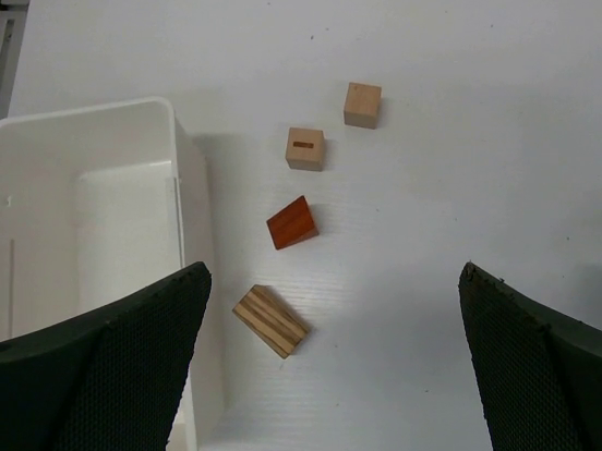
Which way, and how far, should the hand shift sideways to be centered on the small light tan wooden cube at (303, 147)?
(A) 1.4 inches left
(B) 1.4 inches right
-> (A) 1.4 inches left
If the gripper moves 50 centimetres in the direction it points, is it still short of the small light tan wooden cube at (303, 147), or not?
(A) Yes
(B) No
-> (B) No
